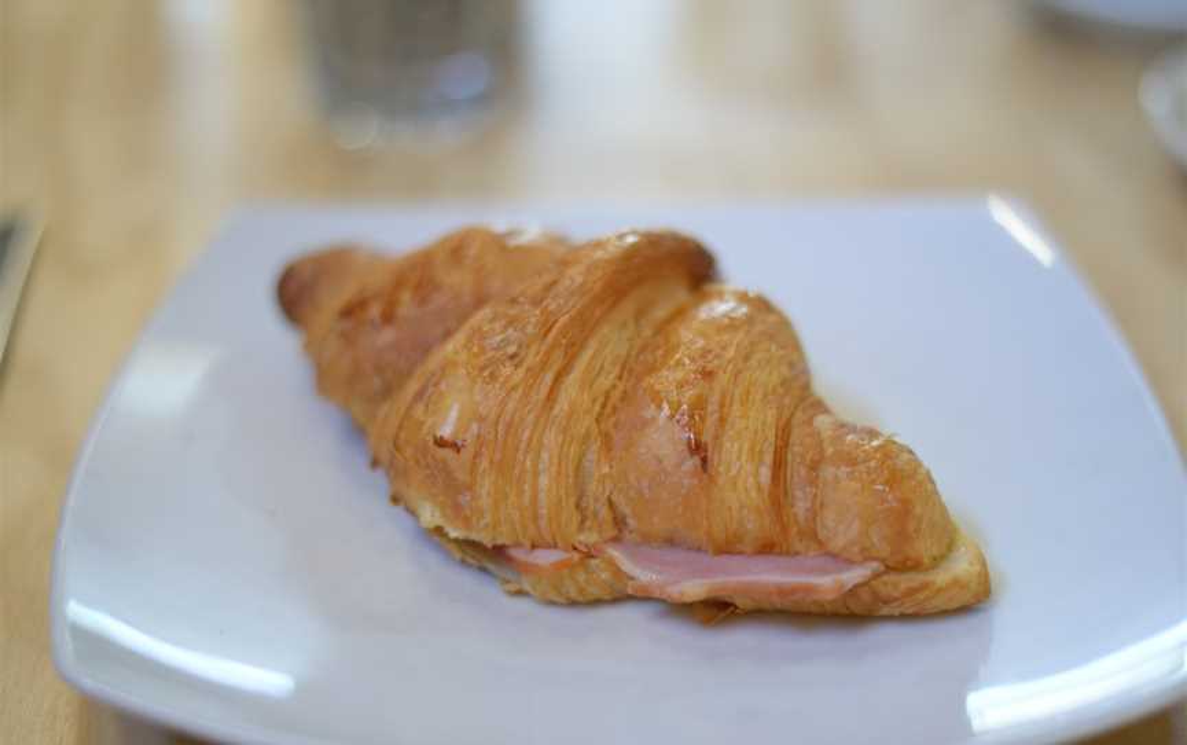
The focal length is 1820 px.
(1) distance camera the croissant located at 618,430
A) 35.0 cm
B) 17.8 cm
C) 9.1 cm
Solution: A)
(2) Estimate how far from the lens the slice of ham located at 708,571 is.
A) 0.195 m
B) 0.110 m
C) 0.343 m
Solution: C)
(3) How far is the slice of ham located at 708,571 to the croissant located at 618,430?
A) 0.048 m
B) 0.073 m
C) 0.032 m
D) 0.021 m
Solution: C)
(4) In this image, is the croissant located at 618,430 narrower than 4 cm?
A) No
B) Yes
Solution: A)
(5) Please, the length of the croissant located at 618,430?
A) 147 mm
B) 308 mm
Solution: A)
